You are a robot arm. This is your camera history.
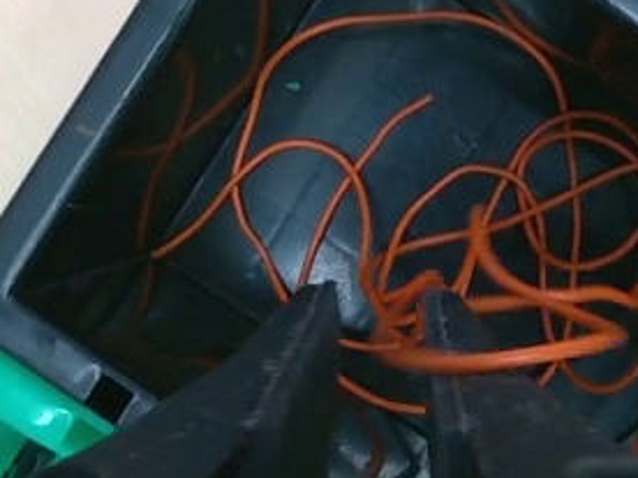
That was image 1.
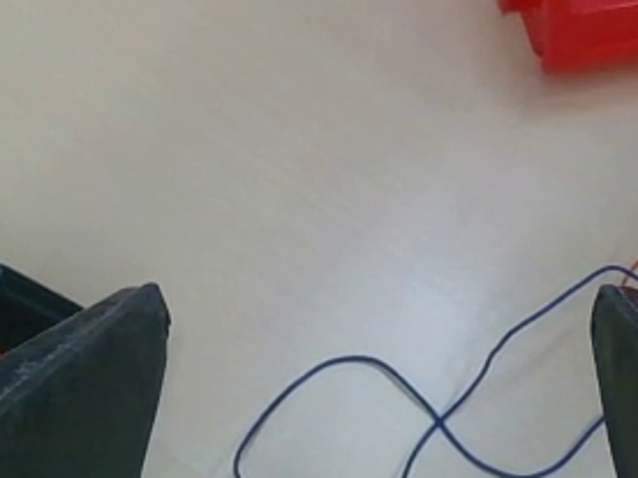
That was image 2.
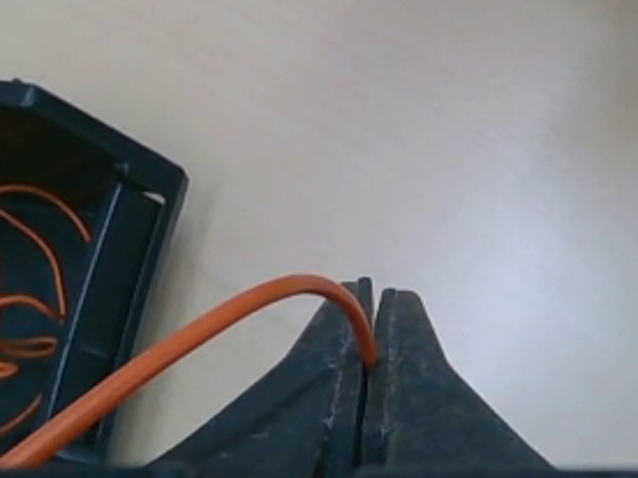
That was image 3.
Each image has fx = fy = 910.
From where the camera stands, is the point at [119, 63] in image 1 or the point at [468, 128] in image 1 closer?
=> The point at [119, 63] in image 1.
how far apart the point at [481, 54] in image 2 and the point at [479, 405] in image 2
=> ~0.169 m.
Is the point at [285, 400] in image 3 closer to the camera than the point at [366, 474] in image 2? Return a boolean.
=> True
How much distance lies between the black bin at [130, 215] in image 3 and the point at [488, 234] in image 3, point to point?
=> ~0.134 m.
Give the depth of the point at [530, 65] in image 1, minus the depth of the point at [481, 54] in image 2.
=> -0.199 m.
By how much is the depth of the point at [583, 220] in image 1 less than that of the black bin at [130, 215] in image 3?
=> 0.098 m.
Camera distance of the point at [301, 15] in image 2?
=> ~0.427 m.
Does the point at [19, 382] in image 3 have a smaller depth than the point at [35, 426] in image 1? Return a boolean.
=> False
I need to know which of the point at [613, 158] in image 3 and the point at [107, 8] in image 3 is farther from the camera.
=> The point at [107, 8] in image 3.
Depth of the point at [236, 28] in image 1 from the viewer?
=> ~0.189 m.
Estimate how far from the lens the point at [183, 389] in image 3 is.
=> ~0.337 m.
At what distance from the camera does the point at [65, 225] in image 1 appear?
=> ~0.171 m.
